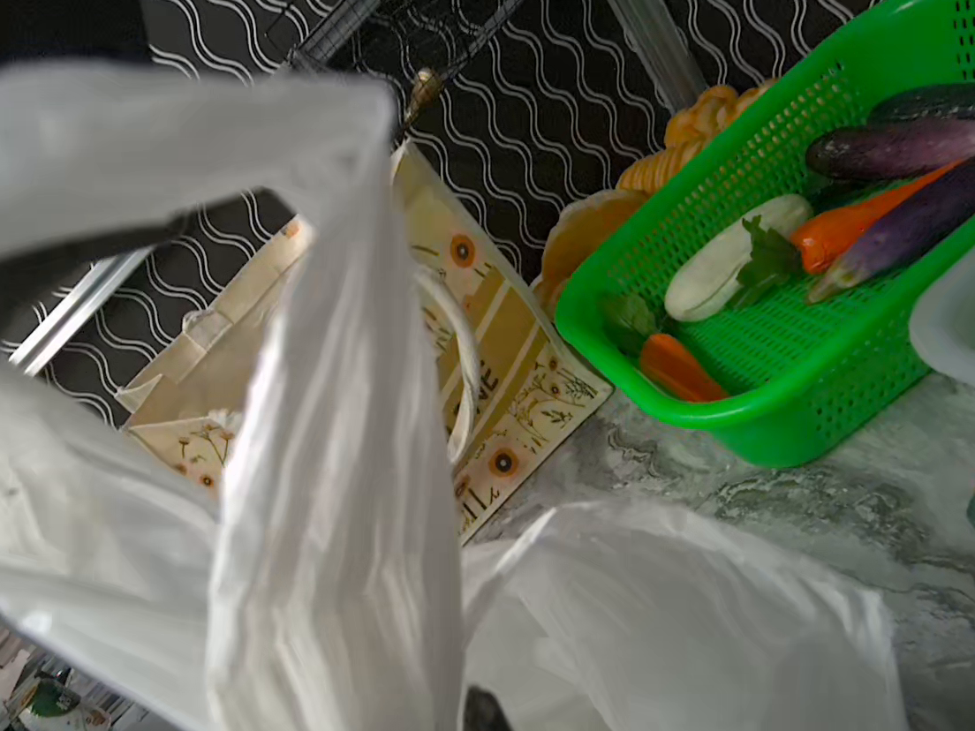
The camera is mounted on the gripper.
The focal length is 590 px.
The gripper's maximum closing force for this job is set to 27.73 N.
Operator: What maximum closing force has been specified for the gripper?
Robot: 27.73 N
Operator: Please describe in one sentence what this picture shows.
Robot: White plastic material fills much of the foreground, with a floral-patterned bag and a container of vegetable-like items behind it on a marbled surface.
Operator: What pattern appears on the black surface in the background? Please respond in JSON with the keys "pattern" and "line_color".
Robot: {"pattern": "wavy lines", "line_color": "white"}
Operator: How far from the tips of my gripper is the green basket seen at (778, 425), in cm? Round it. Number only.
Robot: 34
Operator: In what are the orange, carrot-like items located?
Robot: In the green plastic basket.
